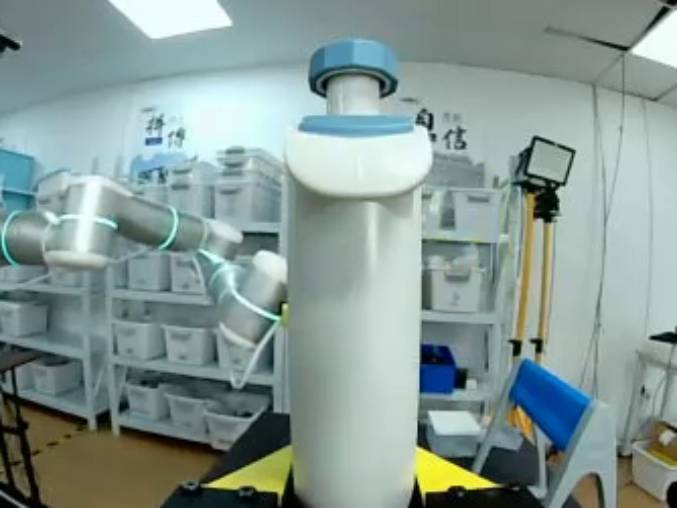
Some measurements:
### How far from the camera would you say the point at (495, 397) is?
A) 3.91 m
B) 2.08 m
B) 2.08 m

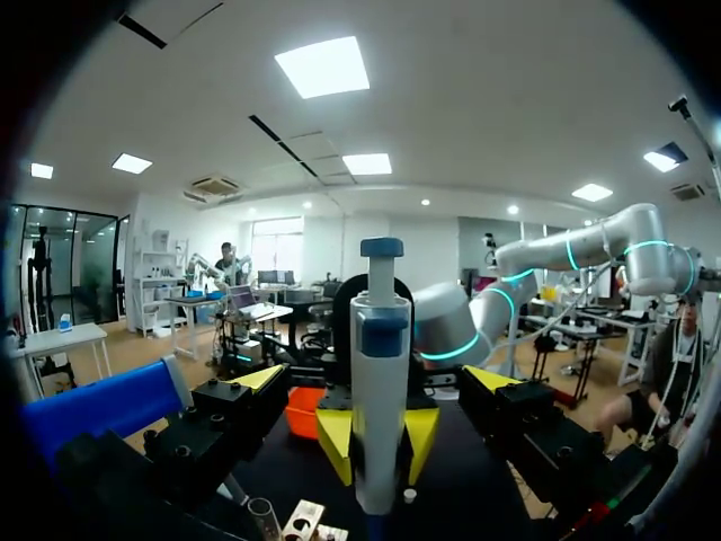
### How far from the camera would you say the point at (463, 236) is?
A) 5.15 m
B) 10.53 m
A) 5.15 m

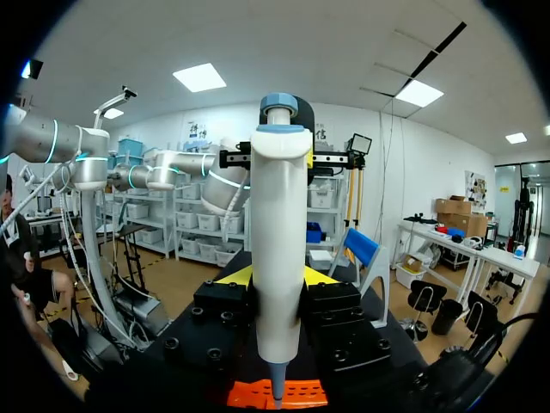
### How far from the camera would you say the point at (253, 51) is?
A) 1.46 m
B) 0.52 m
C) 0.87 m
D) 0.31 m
A) 1.46 m

